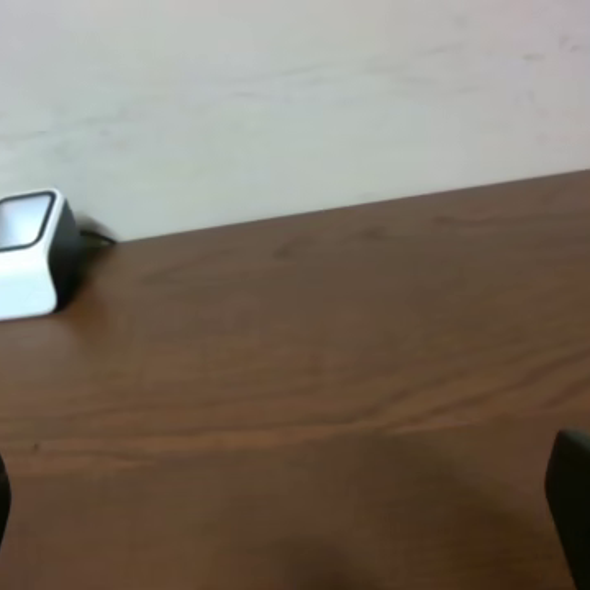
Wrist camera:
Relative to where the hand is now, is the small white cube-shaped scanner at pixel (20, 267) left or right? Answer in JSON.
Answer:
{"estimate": "left"}
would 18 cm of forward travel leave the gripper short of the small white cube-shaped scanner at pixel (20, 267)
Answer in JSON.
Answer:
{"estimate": true}
